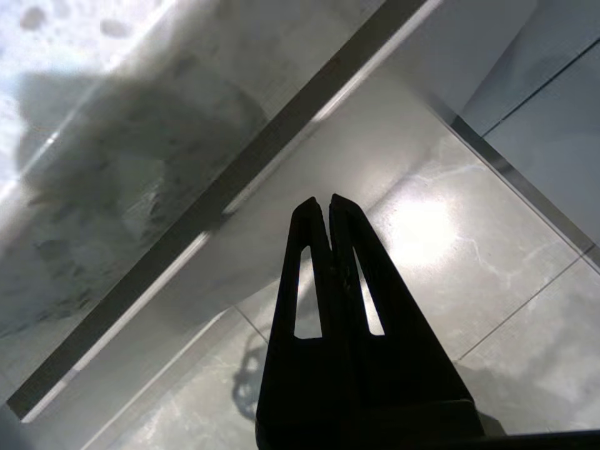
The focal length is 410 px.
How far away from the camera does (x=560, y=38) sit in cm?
37.3

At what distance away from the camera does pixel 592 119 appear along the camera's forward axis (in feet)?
1.42

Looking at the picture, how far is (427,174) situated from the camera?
0.85 m

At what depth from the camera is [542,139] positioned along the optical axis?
1.837 feet

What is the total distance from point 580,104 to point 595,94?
32 mm

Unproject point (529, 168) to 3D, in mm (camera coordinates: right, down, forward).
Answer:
(386, -96, 682)

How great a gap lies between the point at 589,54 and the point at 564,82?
0.06m

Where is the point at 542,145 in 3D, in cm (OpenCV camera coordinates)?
(34.4, -11.4, 57.4)

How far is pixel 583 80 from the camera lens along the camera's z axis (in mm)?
394

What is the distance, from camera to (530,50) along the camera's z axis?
0.42 meters

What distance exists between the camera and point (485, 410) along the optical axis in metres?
0.80

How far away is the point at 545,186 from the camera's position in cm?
68.9

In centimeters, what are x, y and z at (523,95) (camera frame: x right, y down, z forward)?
(27.9, -16.1, 50.4)

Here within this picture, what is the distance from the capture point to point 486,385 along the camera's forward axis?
0.80 m
